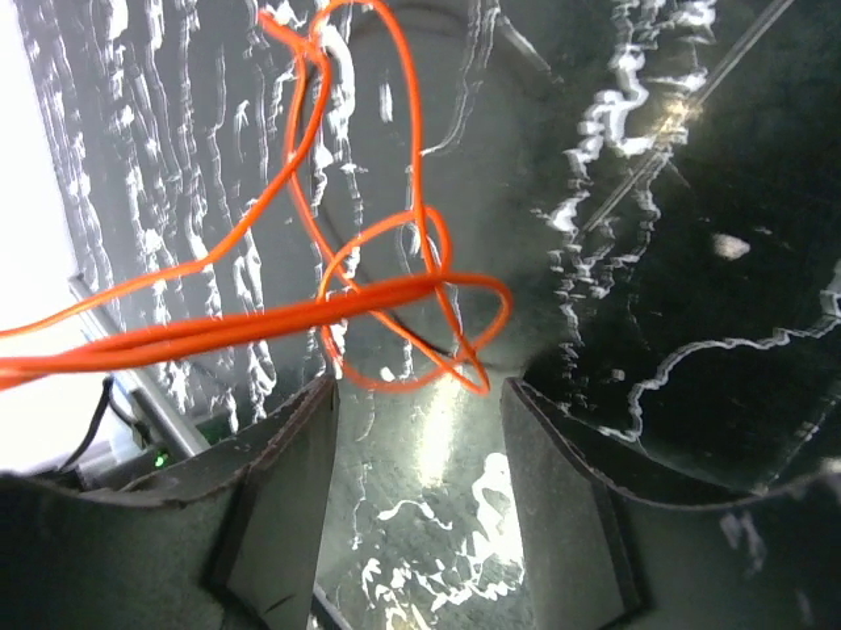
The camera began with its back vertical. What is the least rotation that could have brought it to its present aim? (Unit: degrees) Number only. 40
